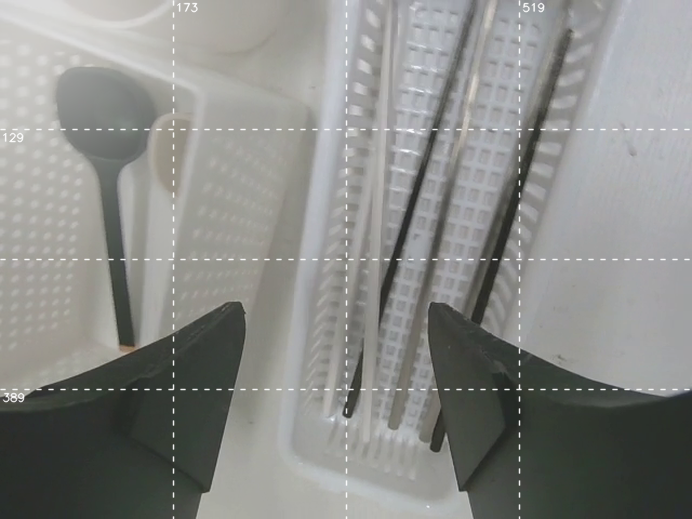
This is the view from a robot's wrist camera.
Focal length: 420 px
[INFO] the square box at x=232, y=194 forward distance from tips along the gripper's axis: 47 millimetres
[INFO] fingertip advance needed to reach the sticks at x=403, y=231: 71 millimetres
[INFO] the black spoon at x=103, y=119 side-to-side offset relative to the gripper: left 118 millimetres
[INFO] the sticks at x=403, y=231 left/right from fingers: right 35 millimetres
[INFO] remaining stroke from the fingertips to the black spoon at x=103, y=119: 109 millimetres
